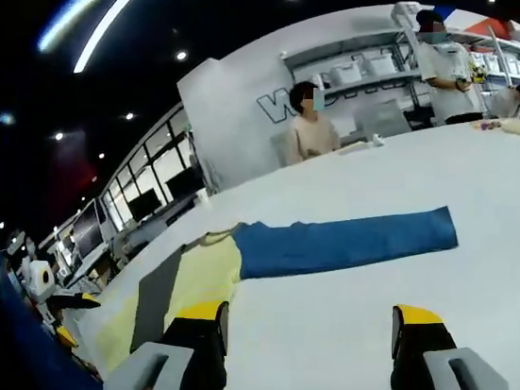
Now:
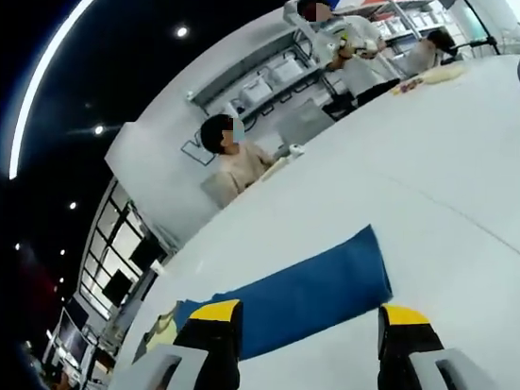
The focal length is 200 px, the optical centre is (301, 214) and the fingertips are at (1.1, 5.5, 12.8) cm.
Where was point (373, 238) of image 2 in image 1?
[448, 215]
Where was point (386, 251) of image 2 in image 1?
[456, 224]
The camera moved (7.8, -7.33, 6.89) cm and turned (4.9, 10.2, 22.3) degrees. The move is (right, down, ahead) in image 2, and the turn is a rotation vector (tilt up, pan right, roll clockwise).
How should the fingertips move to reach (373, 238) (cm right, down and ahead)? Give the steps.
Same point in image 1: (448, 215)
Lens distortion: too large to triangulate
Depth ~ 19.0 cm
Right of the camera ~ 7.2 cm
Down from the camera ~ 2.3 cm
Offset = (right, down, depth) - fingertips = (7.2, 2.3, 19.0) - (1.1, 5.5, 12.8) = (6.1, -3.2, 6.2) cm
Between the fingers? no
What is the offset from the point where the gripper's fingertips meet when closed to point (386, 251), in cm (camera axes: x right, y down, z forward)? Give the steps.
Same point in image 1: (456, 224)
Lens distortion: too large to triangulate
Depth ~ 16.9 cm
Right of the camera ~ 7.7 cm
Down from the camera ~ 3.4 cm
Offset = (right, down, depth) - fingertips = (7.7, 3.4, 16.9) - (1.1, 5.5, 12.8) = (6.6, -2.1, 4.1) cm
Between the fingers? no
